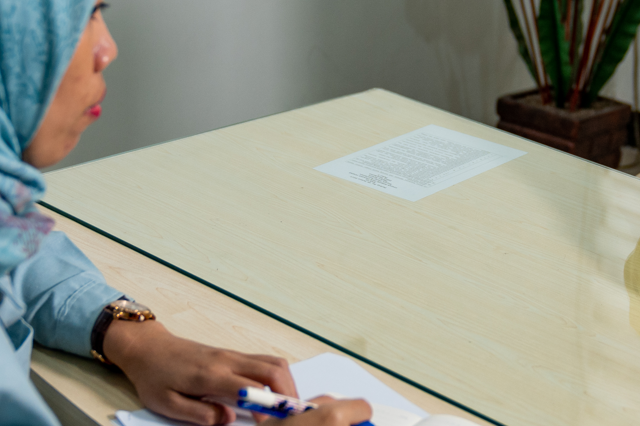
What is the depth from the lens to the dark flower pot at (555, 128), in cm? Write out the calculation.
Opposite edges: (498, 97), (625, 139)
Real span across the view ~ 34.6 cm
Span in pixels = sqrt((625 - 498)**2 + (139 - 97)**2) = 134 px
Focal length ~ 1280 px
Distance = focal length * real span / span in pixels = 1280 * 34.6 / 134 = 330.5 cm
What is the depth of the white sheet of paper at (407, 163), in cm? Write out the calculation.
Opposite edges: (318, 166), (521, 151)
Real span across the view ~ 27.0 cm
Span in pixels = sqrt((521 - 318)**2 + (166 - 151)**2) = 204 px
Distance = focal length * real span / span in pixels = 1280 * 27.0 / 204 = 169.4 cm
